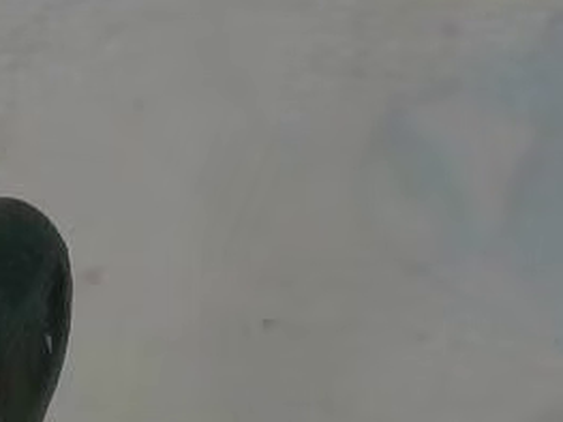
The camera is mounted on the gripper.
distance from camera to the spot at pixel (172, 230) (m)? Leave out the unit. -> 0.409
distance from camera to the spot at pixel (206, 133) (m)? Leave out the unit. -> 0.361
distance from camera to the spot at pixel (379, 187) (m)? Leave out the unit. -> 0.380
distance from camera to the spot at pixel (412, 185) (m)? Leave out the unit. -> 0.378
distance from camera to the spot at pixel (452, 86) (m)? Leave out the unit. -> 0.334
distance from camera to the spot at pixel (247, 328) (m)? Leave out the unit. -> 0.469
